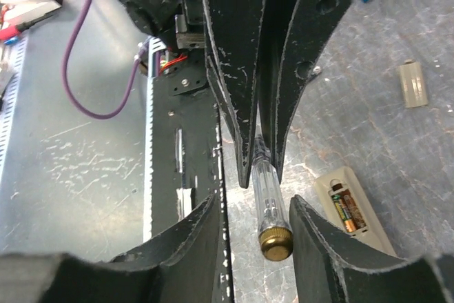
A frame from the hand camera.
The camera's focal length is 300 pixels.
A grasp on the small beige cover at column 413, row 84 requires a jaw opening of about 3 centimetres.
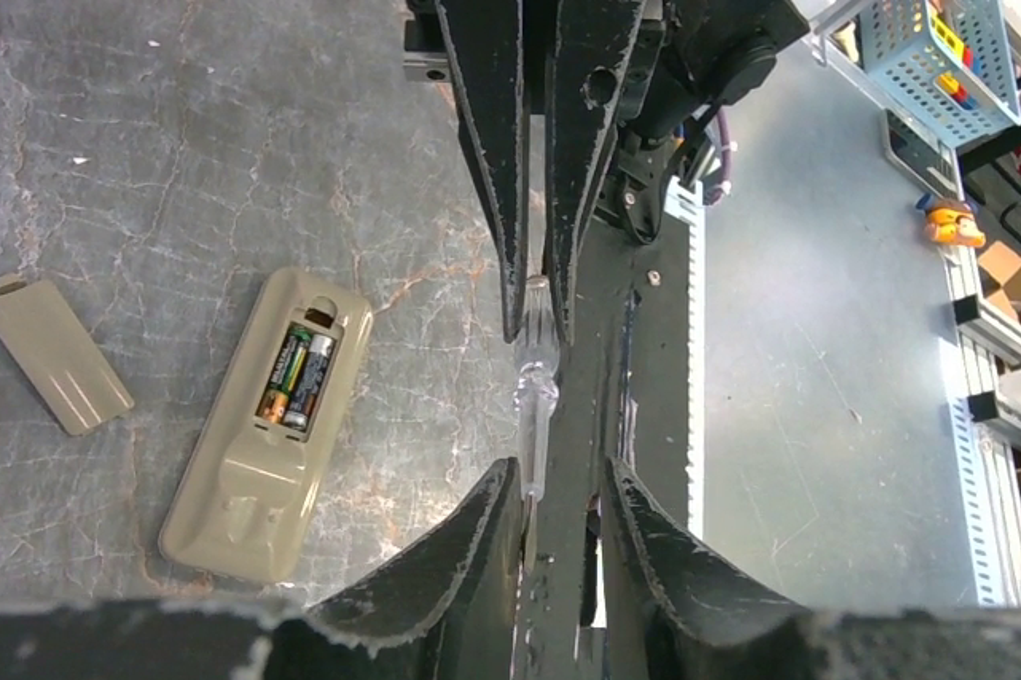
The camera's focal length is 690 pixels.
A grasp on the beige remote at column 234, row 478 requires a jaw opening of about 5 centimetres.
